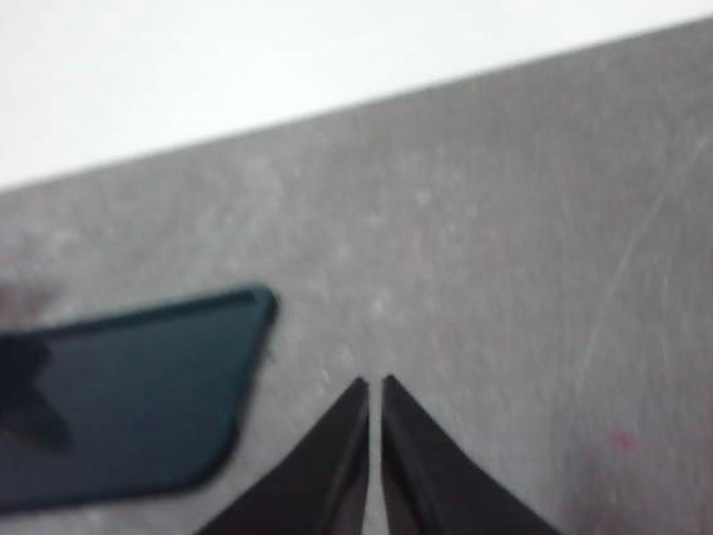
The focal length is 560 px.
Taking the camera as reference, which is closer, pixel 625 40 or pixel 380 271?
pixel 380 271

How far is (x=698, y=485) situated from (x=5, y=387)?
42.9cm

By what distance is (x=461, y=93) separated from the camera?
24.83 inches

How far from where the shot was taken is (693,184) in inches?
14.60

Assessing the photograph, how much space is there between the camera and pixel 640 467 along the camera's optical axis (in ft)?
0.751

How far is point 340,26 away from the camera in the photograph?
0.654 m

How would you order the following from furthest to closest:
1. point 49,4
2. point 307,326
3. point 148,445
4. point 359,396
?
point 49,4 > point 307,326 > point 148,445 > point 359,396

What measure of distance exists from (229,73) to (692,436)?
2.086 ft

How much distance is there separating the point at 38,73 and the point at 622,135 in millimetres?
695

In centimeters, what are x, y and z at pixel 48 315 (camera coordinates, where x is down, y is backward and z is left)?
(4.0, -48.7, 26.0)

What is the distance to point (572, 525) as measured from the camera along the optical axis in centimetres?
21.9

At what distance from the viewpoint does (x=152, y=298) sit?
1.503 feet

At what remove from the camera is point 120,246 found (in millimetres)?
560

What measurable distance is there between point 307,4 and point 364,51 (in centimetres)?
8.2

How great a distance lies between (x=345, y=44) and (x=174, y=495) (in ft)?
1.766

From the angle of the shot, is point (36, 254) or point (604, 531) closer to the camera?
point (604, 531)

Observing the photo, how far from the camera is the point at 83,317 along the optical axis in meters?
0.459

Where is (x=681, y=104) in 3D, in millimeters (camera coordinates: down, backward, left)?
(-136, -465, -271)

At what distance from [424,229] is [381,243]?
0.034 meters

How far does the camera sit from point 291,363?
0.344 metres

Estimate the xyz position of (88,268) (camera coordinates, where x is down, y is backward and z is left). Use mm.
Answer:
(1, -540, 251)

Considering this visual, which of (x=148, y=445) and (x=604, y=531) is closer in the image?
(x=604, y=531)

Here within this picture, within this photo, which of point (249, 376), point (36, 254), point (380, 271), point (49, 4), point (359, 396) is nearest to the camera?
point (359, 396)
